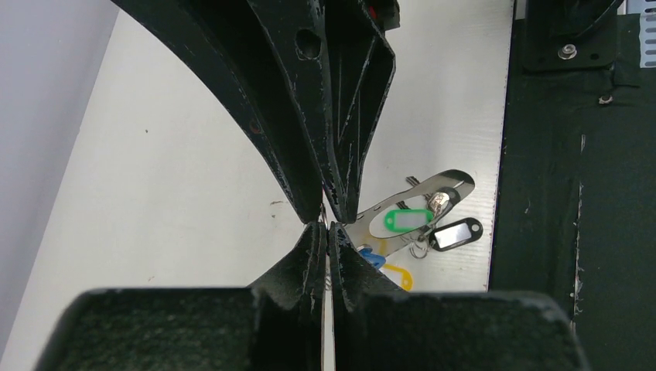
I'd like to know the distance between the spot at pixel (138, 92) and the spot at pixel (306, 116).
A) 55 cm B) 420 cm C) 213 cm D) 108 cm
A) 55 cm
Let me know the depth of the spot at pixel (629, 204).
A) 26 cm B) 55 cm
A) 26 cm
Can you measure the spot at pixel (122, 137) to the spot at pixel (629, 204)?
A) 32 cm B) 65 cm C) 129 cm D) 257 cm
B) 65 cm
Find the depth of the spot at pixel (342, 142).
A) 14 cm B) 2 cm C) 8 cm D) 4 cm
A) 14 cm
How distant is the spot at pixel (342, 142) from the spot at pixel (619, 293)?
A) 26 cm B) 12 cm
A) 26 cm
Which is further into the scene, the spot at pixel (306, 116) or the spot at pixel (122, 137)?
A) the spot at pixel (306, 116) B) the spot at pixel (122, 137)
B) the spot at pixel (122, 137)
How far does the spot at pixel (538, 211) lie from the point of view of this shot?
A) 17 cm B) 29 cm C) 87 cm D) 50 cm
B) 29 cm
